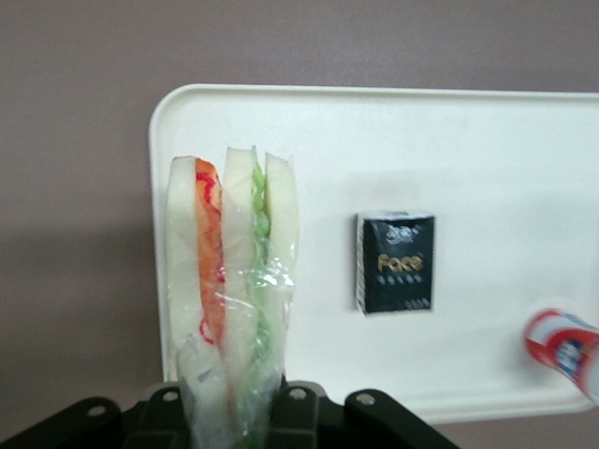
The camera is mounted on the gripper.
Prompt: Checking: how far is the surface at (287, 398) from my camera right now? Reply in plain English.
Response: The distance from the camera to the surface at (287, 398) is 0.116 meters.

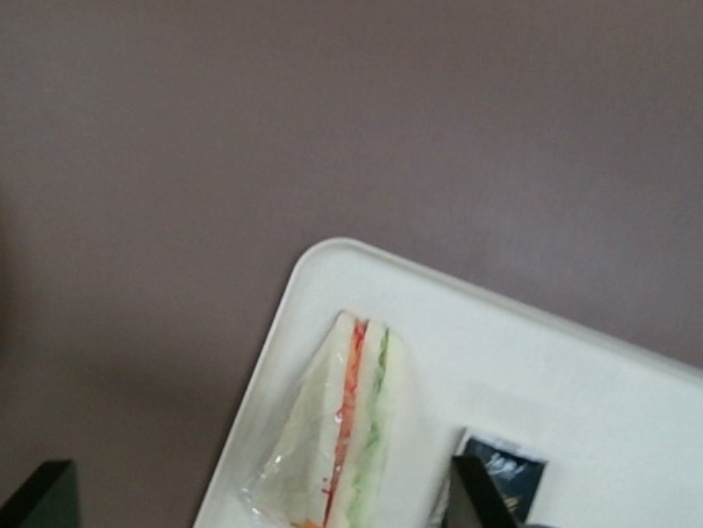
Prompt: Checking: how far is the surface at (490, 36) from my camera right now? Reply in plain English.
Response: The distance from the camera to the surface at (490, 36) is 0.436 meters.

